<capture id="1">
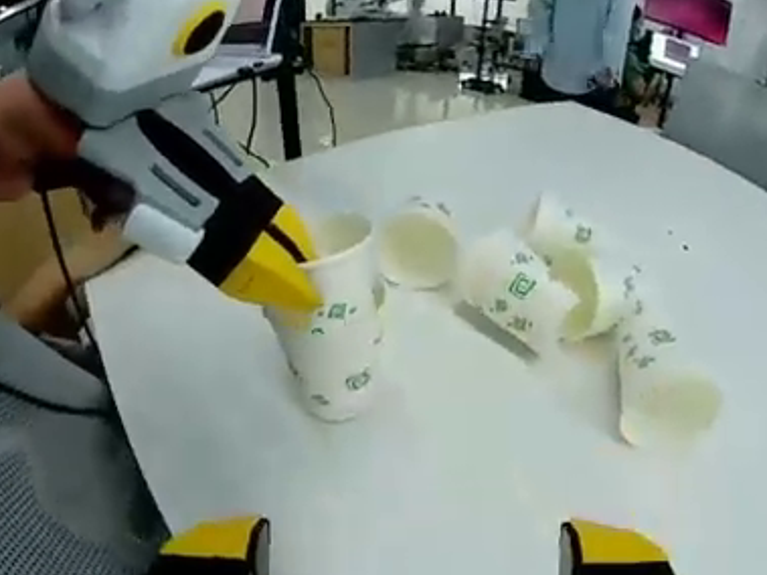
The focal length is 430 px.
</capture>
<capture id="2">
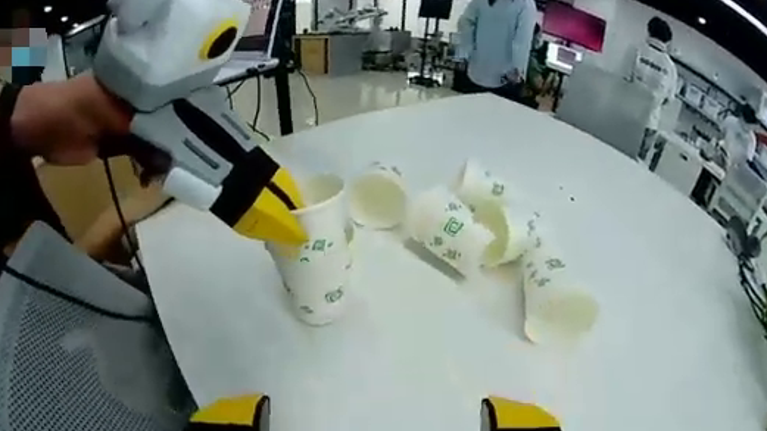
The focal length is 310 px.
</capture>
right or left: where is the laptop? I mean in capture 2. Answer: Left.
